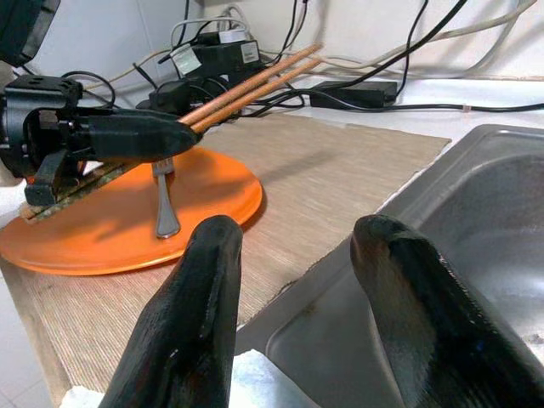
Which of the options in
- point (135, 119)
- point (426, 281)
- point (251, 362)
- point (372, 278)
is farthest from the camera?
point (135, 119)

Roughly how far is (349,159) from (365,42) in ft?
0.85

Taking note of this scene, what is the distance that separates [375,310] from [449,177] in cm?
27.6

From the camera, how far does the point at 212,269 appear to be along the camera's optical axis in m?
0.07

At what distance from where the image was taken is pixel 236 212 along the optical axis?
302 millimetres

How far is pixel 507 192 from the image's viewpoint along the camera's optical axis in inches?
13.46

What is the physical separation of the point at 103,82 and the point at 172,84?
22.3 cm

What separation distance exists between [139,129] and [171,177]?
165 mm

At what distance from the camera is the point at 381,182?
32.6 centimetres

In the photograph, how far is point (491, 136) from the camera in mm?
378

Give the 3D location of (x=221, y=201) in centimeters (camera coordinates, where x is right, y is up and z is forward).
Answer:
(-5.0, 0.2, 32.8)

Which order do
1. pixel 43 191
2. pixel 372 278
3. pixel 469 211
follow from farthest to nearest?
pixel 469 211
pixel 43 191
pixel 372 278

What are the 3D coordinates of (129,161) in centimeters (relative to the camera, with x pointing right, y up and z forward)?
(-9.8, 2.9, 23.1)

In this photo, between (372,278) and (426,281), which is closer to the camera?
(426,281)

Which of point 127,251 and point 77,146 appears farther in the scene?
point 127,251

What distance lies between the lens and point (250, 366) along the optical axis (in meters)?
0.17

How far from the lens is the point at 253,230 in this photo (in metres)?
0.29

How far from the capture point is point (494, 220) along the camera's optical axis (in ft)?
1.15

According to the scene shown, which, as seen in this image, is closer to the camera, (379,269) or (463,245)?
(379,269)

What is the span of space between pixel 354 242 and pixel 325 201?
21.5 cm

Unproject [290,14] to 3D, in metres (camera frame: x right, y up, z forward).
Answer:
(0.033, 0.347, 0.609)

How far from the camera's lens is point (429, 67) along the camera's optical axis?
19.17 inches

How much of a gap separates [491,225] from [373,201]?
0.508 feet
